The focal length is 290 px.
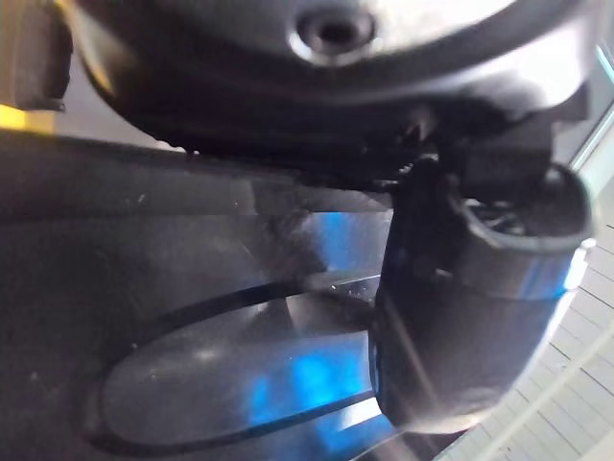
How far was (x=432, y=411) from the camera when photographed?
0.213 feet

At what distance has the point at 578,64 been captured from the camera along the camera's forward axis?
4.0cm

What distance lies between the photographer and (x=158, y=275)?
0.06 m

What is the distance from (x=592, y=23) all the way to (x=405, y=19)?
0.083 feet

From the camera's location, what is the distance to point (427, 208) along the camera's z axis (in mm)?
52

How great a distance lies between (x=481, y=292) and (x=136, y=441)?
0.323 feet

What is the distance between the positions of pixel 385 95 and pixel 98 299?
0.226ft

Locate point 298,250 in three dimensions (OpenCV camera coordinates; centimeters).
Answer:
(-0.5, 0.0, 7.3)

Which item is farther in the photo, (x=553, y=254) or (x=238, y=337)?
(x=238, y=337)

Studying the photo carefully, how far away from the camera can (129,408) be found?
7.4 cm

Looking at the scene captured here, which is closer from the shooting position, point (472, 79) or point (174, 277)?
point (472, 79)

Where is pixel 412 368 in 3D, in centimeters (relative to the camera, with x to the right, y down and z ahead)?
(2.0, 2.6, 6.3)

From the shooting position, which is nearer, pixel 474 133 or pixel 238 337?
pixel 474 133

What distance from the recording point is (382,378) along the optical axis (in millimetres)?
70

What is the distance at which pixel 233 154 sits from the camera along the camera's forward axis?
2.40 inches

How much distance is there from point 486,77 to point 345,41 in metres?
0.02

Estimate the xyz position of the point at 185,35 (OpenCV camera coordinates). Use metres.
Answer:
(-0.019, -0.030, 0.040)

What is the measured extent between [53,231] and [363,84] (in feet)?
0.19

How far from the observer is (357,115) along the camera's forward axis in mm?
48

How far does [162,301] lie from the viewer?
6.7cm

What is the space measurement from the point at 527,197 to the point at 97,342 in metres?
0.09
